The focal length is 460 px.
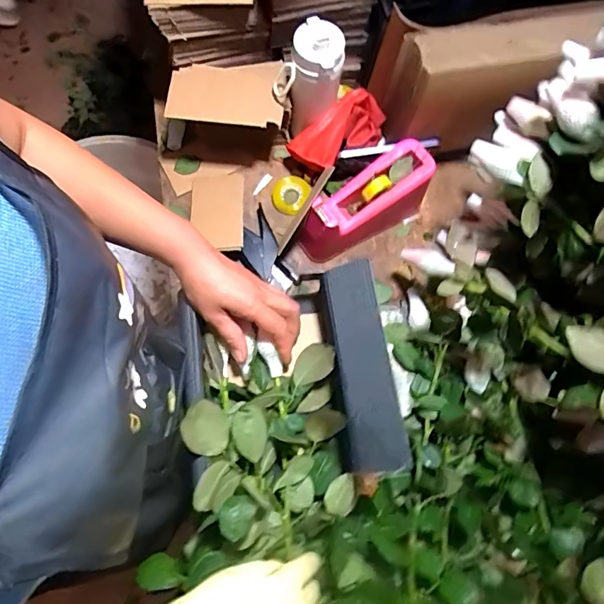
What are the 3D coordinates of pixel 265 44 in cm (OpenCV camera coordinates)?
(-5.4, -38.6, 68.3)

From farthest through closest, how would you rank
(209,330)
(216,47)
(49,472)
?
(216,47) > (209,330) > (49,472)

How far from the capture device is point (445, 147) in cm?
72.1

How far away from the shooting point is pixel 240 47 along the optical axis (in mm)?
672

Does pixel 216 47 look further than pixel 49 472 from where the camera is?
Yes

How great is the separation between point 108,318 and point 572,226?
1.546 ft

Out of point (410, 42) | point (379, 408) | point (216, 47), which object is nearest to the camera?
point (379, 408)

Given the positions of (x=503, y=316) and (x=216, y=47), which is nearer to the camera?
(x=503, y=316)

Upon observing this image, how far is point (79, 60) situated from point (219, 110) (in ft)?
4.94

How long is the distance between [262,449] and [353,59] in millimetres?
613

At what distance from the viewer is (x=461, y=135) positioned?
687 mm

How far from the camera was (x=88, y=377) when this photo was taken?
27.4 cm

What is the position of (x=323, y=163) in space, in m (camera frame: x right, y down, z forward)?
(0.032, -0.204, 0.678)

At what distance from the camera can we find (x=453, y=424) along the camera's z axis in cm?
58.6

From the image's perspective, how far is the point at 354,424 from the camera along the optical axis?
0.48 meters

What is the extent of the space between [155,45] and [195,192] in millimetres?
1689

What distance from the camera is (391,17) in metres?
0.63

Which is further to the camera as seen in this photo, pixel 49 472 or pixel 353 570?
pixel 353 570

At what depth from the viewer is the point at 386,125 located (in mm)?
716

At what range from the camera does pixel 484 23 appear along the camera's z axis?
58.6cm

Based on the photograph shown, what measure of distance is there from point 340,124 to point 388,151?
0.272 feet

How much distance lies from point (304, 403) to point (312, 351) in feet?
0.24

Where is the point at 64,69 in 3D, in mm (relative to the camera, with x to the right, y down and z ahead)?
(-939, -920, 1764)
